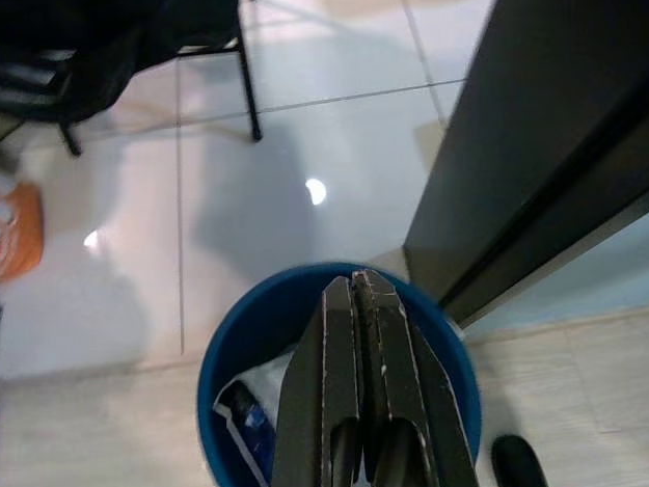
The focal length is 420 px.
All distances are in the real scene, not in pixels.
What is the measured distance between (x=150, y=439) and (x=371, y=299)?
0.76 metres

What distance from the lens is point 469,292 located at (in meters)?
0.51

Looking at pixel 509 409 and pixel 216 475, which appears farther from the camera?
pixel 509 409

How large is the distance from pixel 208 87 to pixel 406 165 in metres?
0.48

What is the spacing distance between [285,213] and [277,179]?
0.08 metres

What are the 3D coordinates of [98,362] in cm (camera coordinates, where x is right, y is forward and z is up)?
(-40.4, 75.7, -21.3)

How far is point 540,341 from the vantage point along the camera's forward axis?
72.5 cm

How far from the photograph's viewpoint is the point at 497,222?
0.38 m

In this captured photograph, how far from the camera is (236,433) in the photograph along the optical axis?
0.43m

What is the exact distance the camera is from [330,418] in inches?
2.58

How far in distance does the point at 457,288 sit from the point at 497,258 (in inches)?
4.90

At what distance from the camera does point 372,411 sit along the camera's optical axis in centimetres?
6.8

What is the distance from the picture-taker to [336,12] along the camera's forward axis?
3.260 ft

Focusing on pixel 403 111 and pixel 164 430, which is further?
pixel 403 111

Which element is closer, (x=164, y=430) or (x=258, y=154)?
(x=164, y=430)

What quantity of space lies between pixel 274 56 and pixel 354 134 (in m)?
0.28

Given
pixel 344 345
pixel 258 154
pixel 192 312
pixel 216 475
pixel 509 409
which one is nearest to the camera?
pixel 344 345

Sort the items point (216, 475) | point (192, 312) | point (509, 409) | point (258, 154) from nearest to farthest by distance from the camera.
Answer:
point (216, 475) → point (509, 409) → point (192, 312) → point (258, 154)

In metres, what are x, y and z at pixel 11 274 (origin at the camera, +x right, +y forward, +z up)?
(-0.603, 0.820, -0.060)

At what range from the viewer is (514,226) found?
355 mm

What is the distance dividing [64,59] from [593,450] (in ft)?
3.13

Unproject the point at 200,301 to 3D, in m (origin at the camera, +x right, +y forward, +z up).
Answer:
(-0.228, 0.788, -0.108)

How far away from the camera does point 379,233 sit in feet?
2.67
